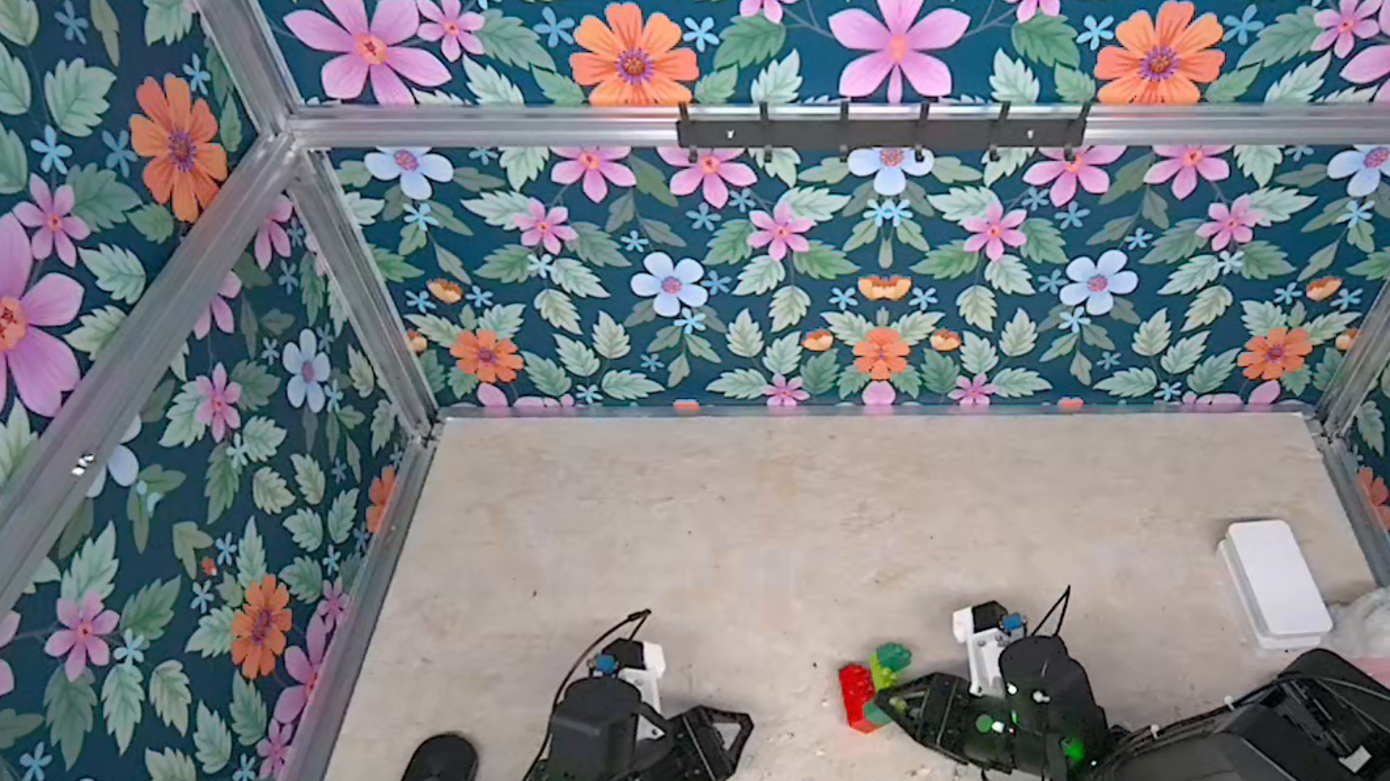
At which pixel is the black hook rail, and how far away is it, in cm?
(843, 131), 94.5 cm
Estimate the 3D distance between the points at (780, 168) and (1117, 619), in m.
0.599
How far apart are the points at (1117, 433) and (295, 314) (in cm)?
95.6
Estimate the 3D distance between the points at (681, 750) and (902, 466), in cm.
50.4
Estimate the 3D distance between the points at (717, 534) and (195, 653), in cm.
51.3
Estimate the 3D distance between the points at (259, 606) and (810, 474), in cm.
59.9
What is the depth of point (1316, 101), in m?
0.947
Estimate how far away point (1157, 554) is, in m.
1.102
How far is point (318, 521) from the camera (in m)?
1.052
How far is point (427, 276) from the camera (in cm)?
109.9
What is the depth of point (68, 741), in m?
0.716
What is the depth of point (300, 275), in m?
1.010
